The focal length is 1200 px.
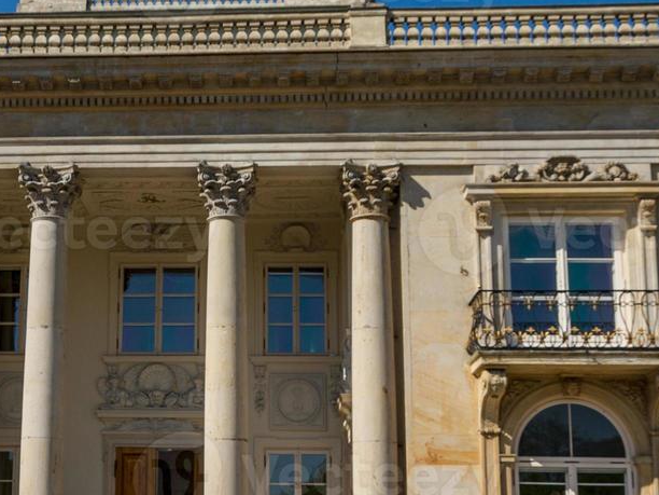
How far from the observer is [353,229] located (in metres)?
19.2

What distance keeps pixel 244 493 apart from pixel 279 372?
147 inches

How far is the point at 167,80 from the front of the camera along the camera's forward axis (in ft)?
63.3

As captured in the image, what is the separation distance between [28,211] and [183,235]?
9.61ft

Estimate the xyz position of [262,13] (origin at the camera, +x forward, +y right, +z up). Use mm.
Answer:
(21923, -1236, 4258)

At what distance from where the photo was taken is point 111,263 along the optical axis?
876 inches

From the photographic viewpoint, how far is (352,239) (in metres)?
19.3

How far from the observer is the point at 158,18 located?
1981 cm

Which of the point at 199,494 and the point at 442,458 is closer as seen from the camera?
the point at 442,458

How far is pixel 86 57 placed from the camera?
62.4ft

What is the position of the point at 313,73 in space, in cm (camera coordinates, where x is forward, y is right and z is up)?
(1928, -26, 277)

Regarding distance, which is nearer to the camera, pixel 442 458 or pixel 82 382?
pixel 442 458

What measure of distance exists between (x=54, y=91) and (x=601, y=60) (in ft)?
28.6

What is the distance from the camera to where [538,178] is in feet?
63.6

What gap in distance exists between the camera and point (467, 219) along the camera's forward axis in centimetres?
1931

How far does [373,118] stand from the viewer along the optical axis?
1961 centimetres

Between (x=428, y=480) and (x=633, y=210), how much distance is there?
535cm

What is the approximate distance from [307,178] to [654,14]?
618 centimetres

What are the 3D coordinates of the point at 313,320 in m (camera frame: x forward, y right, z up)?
(22.11, -0.30, -1.34)

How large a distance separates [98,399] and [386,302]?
20.1 ft
